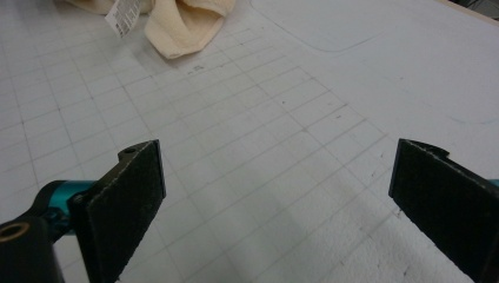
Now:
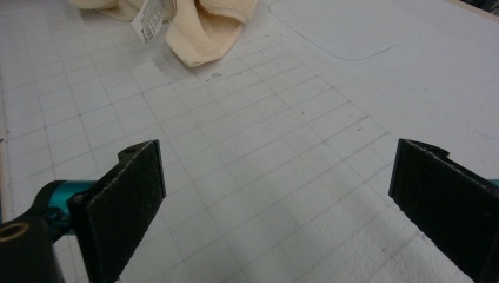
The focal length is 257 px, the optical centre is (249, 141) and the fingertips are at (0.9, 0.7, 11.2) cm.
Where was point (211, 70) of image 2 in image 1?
[192, 62]
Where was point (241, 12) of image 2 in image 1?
[221, 5]
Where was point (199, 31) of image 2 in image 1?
[178, 23]
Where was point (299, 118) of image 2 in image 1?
[280, 107]
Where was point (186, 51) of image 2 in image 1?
[165, 43]
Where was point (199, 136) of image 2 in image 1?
[181, 126]
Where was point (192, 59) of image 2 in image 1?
[170, 51]
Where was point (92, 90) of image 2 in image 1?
[71, 84]
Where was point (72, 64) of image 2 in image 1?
[50, 59]
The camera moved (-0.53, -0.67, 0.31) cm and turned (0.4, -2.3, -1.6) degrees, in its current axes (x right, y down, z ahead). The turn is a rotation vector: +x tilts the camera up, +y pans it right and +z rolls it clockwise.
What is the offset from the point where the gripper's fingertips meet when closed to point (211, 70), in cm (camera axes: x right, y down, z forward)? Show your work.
Match in image 1: (192, 62)
Lens distortion: small
Corrected for the turn = (192, 62) rotated by (-0.4, 2.3, 1.6) degrees = (205, 63)
Parallax in y = 63 - 70 = -7 px, too small to triangulate
Depth: about 23.1 cm
Right of the camera = (x - centre x) * depth / focal length = (211 - 249) * 23.1 / 257 = -3.4 cm
Down from the camera = (y - centre y) * depth / focal length = (70 - 141) * 23.1 / 257 = -6.4 cm
From the fingertips = (right, down, depth) - fingertips = (-3.4, -6.4, 23.1) - (0.9, 0.7, 11.2) = (-4.3, -7.1, 11.9) cm
Would closing now pinch that exact spot? no
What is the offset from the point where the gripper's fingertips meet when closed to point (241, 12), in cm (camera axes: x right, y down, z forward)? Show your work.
Match in image 1: (221, 5)
Lens distortion: small
Corrected for the turn = (221, 5) rotated by (-0.4, 2.3, 1.6) degrees = (235, 7)
Parallax in x = 235 - 241 = -6 px, too small to triangulate
Depth: about 26.1 cm
Right of the camera = (x - centre x) * depth / focal length = (241 - 249) * 26.1 / 257 = -0.8 cm
Down from the camera = (y - centre y) * depth / focal length = (12 - 141) * 26.1 / 257 = -13.1 cm
From the fingertips = (right, down, depth) - fingertips = (-0.8, -13.1, 26.1) - (0.9, 0.7, 11.2) = (-1.7, -13.8, 14.9) cm
Would closing now pinch that exact spot? no
